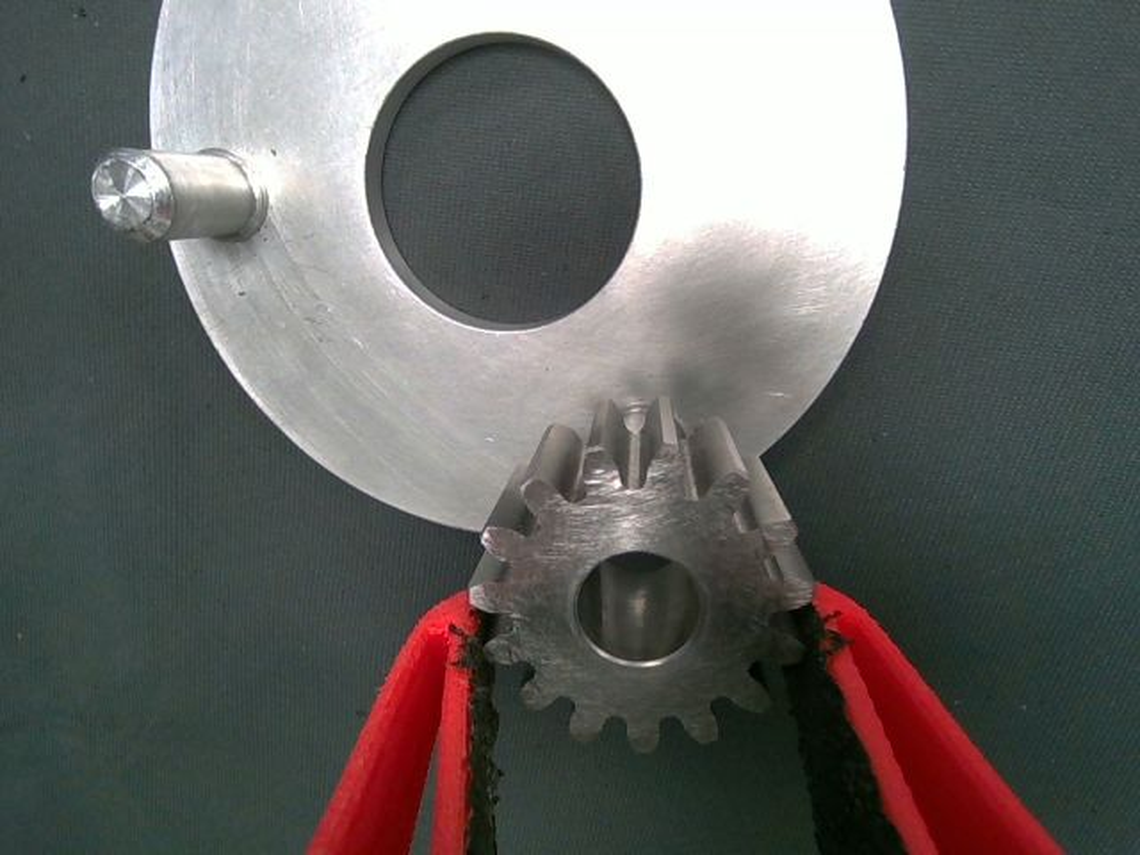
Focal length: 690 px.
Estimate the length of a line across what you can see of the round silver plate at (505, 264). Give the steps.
Actual span ≈ 12.9 cm
Opposite edges: (179, 264), (884, 264)
Span in the image = 884 − 179 = 705 px
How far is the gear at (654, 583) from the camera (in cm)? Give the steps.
Actual span ≈ 4.0 cm
Opposite edges: (508, 486), (769, 660)
Span in the image = √((769 − 508)² + (660 − 486)²) = 314 px
Distance from the camera = focal length × actual span / span in the image = 690 × 4.0 / 314 = 8.8 cm
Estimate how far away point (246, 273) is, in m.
0.130
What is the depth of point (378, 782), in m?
0.065
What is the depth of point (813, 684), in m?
0.077
